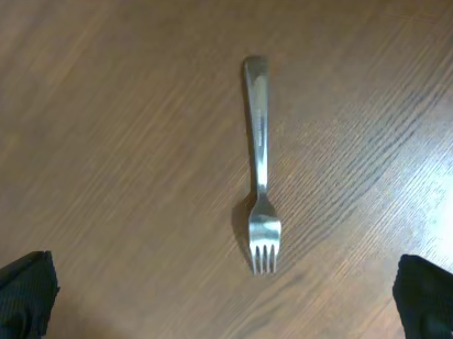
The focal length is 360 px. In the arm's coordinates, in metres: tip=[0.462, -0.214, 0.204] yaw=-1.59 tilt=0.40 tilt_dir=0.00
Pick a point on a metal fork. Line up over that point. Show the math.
Metal fork: pixel (263, 223)
Spot straight below the gripper: (225, 174)
Offset right in the picture ≈ 0.033 m
Offset up in the picture ≈ -0.040 m
Picture right, in the arm's axes = (cos(yaw), sin(yaw)) = (cos(-1.59), sin(-1.59)) = (-0.019, -1.000)
Picture up, in the arm's axes = (-sin(yaw), cos(yaw)) = (1.000, -0.019)
Move = offset right × picture right + offset up × picture up = 0.033 × (-0.019, -1.000) + (-0.040) × (1.000, -0.019) = (-0.041, -0.032) m
Target = tip + move = (0.462, -0.214) + (-0.041, -0.032) = (0.421, -0.246) m
Distance to move = √((-0.041)² + (-0.032)²) = 0.052 m
Lined up before moving (within 0.02 m)? 0.052 ≥ 0.02, so no
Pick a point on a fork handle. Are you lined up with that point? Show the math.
Fork handle: pixel (255, 65)
Spot straight below the gripper: (225, 174)
Offset right in the picture ≈ 0.026 m
Offset up in the picture ≈ 0.094 m
Picture right, in the arm's axes = (cos(yaw), sin(yaw)) = (cos(-1.59), sin(-1.59)) = (-0.019, -1.000)
Picture up, in the arm's axes = (-sin(yaw), cos(yaw)) = (1.000, -0.019)
Move = offset right × picture right + offset up × picture up = 0.026 × (-0.019, -1.000) + 0.094 × (1.000, -0.019) = (0.094, -0.028) m
Target = tip + move = (0.462, -0.214) + (0.094, -0.028) = (0.556, -0.242) m
Distance to move = √(0.094² + (-0.028)²) = 0.098 m
Lined up (within 0.02 m)? 0.098 ≥ 0.02, so no
